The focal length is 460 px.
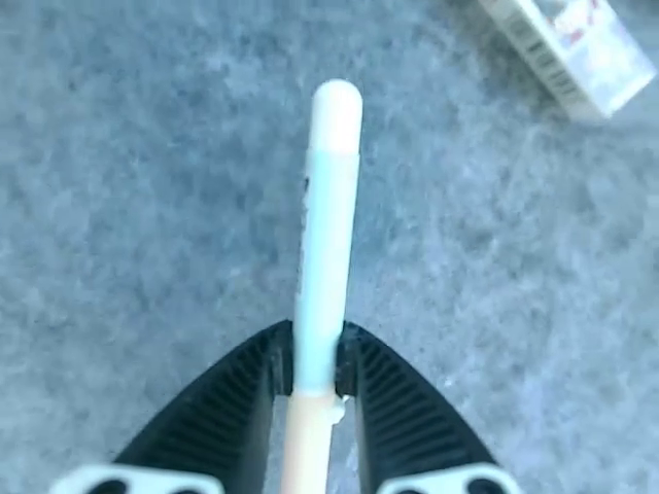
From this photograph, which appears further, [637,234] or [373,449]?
[637,234]

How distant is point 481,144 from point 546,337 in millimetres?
63

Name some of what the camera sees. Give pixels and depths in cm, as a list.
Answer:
- white pen [326, 226]: 11.1 cm

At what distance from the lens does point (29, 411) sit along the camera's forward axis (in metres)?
0.153

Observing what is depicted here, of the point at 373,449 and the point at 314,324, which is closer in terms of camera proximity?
the point at 373,449

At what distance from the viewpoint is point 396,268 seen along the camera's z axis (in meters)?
0.140

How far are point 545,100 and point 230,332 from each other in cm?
11.5

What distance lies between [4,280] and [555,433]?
7.13 inches

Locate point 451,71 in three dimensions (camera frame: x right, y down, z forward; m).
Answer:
(0.030, -0.048, 0.127)

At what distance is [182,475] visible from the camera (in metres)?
0.073

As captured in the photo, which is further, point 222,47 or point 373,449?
point 222,47

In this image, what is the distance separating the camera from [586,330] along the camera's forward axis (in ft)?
0.468

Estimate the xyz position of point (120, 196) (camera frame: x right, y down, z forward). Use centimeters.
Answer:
(-6.6, -1.5, 13.8)

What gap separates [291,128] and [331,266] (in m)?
0.045

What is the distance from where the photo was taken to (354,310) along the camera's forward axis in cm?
14.3

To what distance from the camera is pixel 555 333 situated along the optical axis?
143 millimetres

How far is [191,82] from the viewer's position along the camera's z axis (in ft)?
0.429

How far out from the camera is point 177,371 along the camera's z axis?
0.490ft
